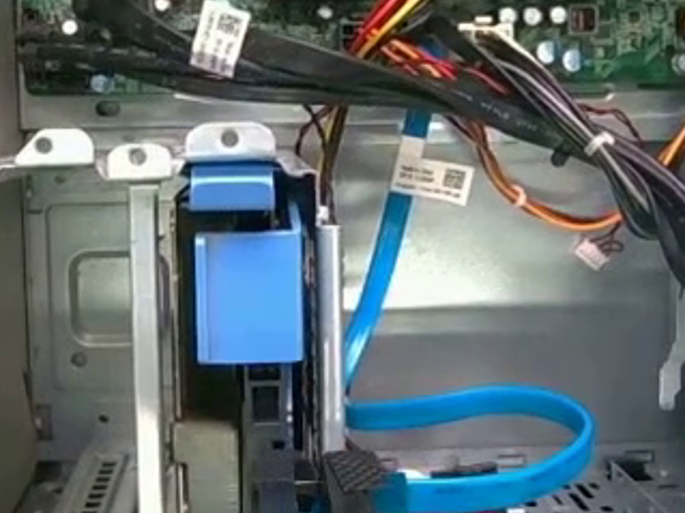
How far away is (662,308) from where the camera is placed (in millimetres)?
346

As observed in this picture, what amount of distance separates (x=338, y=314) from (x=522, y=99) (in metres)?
0.107

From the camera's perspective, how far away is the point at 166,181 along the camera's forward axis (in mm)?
164

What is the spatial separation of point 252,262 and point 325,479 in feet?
0.139

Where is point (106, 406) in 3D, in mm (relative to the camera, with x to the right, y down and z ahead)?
(-90, 57, 324)

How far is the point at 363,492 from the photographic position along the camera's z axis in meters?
0.151

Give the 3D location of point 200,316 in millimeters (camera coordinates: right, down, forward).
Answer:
(-28, 12, 167)

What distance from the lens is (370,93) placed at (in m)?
0.239

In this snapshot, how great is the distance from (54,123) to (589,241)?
20.5 centimetres

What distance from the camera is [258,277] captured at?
16.8 centimetres

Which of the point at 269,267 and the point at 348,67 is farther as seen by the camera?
the point at 348,67

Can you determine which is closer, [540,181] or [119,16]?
[119,16]

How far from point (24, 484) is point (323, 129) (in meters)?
0.161

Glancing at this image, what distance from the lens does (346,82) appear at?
0.767ft

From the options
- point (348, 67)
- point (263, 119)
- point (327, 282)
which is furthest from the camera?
point (263, 119)

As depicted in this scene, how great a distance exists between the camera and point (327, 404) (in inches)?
7.27

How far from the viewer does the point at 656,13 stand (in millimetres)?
311

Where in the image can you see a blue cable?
(479, 490)
